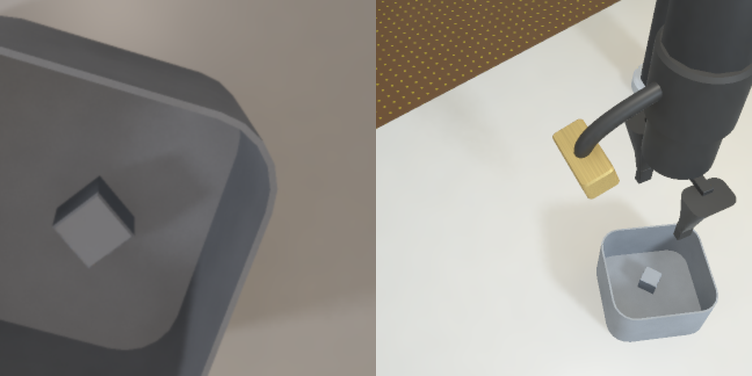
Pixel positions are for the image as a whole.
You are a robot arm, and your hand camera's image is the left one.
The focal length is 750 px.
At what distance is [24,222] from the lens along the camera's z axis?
28.1 centimetres

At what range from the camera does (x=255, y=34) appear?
0.27 m

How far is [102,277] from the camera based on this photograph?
291mm

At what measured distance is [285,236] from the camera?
29.5cm

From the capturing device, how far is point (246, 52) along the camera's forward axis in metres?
0.27

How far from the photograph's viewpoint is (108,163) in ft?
0.91

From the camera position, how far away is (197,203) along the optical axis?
284 mm

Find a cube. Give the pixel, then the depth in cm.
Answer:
[94,222], 26.1 cm

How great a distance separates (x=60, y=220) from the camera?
0.856 feet

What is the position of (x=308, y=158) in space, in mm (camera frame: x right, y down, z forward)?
(45, -11, 285)
